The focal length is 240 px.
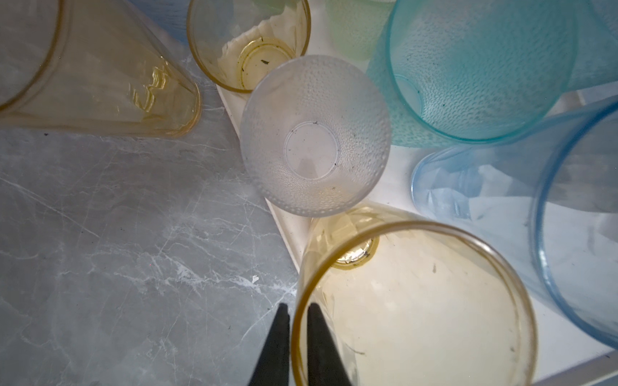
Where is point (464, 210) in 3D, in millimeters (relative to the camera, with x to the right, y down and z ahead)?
(80, 8, 130)

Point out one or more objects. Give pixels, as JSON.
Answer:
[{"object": "clear frosted glass", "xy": [315, 136]}, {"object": "tall yellow glass", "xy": [410, 316]}]

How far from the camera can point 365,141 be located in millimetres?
122

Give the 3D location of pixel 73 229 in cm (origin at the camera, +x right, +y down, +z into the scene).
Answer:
(-23.2, 3.3, 23.0)

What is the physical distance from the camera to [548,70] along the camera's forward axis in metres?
0.10

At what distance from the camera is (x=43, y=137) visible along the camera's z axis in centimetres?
22.3

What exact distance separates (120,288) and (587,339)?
1.420 ft

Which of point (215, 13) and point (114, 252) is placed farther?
point (114, 252)

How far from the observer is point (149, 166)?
0.23 m

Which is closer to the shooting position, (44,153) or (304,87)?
(304,87)

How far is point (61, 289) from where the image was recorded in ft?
0.77

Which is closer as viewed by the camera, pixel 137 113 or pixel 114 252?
pixel 137 113

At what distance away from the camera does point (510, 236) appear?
9.6 cm

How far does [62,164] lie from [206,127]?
0.482 feet

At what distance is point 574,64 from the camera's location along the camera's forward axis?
104 millimetres

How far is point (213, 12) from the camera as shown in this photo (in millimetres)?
144

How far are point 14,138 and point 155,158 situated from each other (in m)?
0.14

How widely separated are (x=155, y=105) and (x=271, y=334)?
15.3cm
